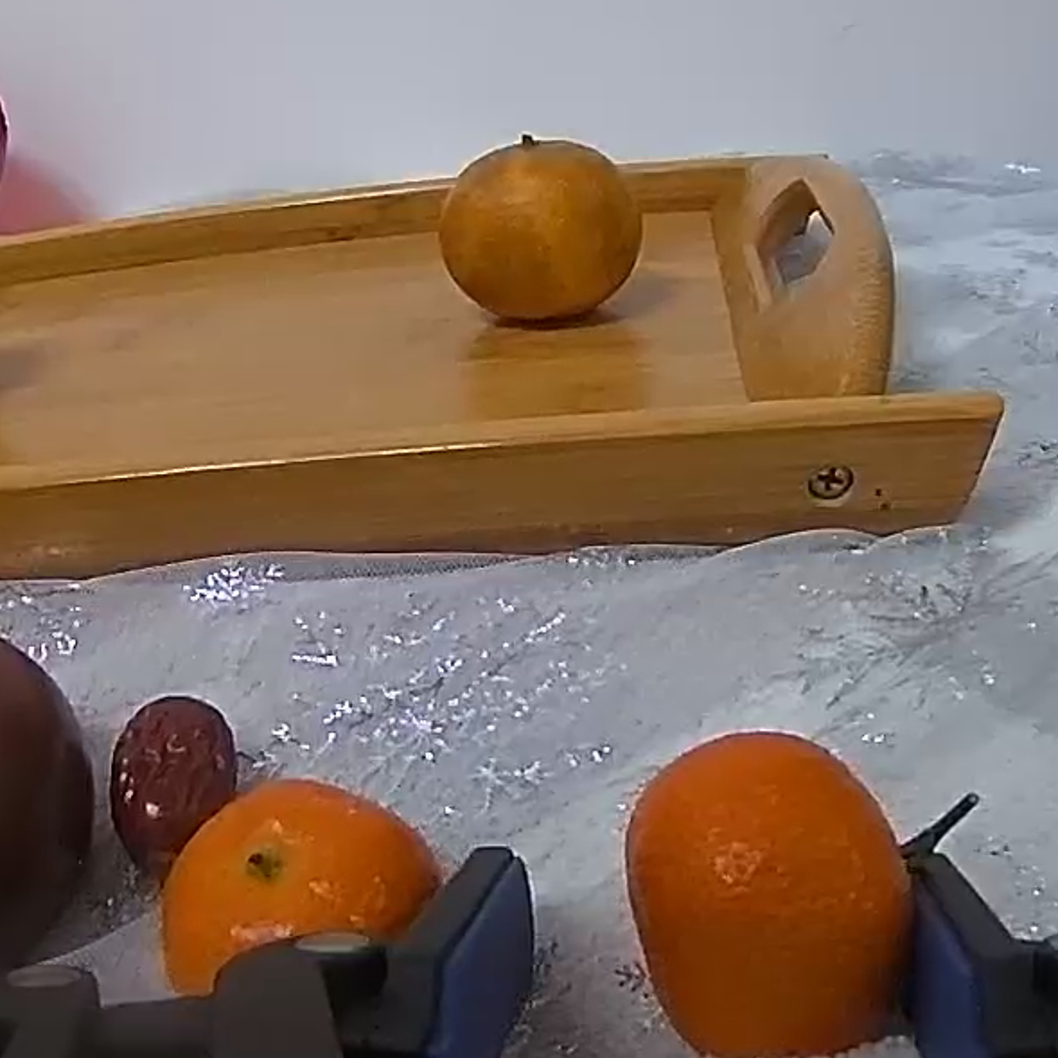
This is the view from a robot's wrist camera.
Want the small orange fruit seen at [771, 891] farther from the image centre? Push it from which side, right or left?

Left.

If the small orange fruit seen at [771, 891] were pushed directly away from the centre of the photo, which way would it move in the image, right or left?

Right.

